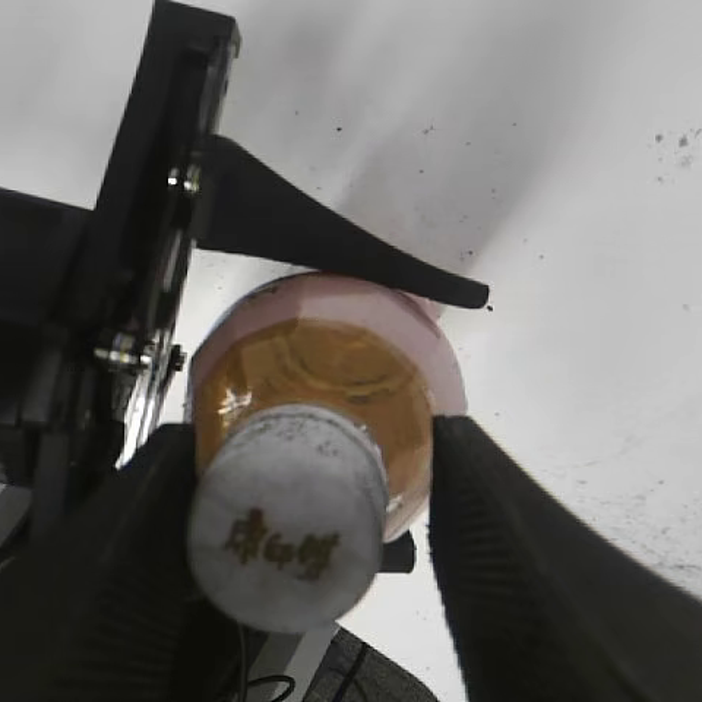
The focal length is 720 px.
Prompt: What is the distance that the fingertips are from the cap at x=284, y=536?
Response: 22mm

